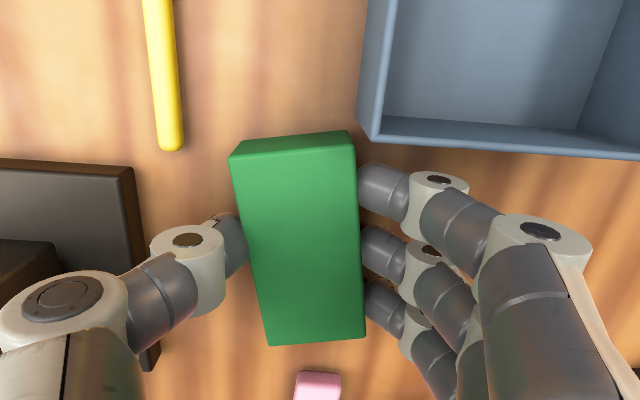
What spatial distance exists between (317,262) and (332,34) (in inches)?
3.79

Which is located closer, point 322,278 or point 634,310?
point 322,278

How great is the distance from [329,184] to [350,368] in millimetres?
140

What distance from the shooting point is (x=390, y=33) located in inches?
3.78

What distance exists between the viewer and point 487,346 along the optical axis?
0.067 metres

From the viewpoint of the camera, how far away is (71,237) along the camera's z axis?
0.514ft

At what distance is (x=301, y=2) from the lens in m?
0.133

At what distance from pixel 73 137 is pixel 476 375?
181 millimetres

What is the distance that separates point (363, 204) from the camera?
14.0 centimetres

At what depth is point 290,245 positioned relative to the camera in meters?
0.145

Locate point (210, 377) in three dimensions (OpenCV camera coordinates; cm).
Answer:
(-7.0, 11.4, 21.6)

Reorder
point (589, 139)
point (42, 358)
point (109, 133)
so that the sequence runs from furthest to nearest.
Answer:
point (109, 133)
point (589, 139)
point (42, 358)

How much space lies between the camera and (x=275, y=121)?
0.152 metres

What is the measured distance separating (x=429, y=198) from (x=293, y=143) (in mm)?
58

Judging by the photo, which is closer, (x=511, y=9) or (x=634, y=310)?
(x=511, y=9)

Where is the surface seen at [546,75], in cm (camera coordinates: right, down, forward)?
(9.3, -5.1, 13.9)

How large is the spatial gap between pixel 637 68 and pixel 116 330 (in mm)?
191

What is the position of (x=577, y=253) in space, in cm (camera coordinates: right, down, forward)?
(6.1, 1.3, 8.0)

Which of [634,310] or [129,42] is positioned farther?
[634,310]

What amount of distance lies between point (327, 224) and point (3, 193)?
14.2cm

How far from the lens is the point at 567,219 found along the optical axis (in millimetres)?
175

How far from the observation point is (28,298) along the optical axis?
87mm

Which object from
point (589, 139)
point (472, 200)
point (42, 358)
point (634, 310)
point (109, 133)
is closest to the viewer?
point (42, 358)
